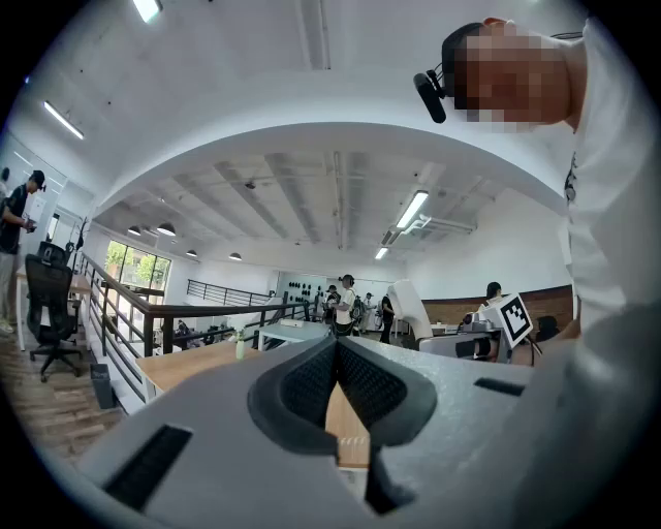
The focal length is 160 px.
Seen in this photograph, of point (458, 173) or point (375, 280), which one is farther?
point (375, 280)

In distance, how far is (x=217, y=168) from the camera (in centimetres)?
273.4

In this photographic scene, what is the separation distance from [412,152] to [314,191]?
3.051 m

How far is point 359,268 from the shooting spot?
577.6 centimetres

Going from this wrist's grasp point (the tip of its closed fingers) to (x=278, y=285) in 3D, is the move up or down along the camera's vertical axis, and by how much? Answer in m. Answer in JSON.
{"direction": "down", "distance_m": 0.922}

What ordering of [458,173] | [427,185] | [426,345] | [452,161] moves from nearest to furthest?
[426,345]
[452,161]
[458,173]
[427,185]

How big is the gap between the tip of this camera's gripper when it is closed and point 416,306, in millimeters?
149

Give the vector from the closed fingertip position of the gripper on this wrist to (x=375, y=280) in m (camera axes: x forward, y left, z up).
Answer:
(5.532, -1.553, -0.661)

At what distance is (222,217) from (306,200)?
11.689ft

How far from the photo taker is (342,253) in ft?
19.449

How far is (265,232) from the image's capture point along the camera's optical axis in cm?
613.3

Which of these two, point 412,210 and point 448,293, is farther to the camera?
point 448,293

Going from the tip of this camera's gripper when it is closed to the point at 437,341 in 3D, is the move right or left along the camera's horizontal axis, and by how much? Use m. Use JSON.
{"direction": "right", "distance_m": 0.126}

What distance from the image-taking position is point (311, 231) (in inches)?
226.69

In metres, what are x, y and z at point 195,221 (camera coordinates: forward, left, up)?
(4.902, 5.450, 1.574)

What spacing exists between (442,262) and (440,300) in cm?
98.5

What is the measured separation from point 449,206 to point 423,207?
0.530 metres

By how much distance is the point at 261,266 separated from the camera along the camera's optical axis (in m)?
6.056

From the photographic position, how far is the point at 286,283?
6007 millimetres

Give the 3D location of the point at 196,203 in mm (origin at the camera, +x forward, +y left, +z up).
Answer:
(4008, 4518, 1932)

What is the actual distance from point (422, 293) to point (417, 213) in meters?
2.770

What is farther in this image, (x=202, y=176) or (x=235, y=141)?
(x=202, y=176)

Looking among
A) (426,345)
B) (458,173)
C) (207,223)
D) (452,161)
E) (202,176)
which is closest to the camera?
(426,345)

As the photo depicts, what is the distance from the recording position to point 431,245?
4.189m

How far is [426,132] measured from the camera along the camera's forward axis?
0.654 m

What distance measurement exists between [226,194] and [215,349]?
4.597 metres

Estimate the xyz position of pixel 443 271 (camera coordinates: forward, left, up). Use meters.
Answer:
(3.565, -2.867, -0.260)
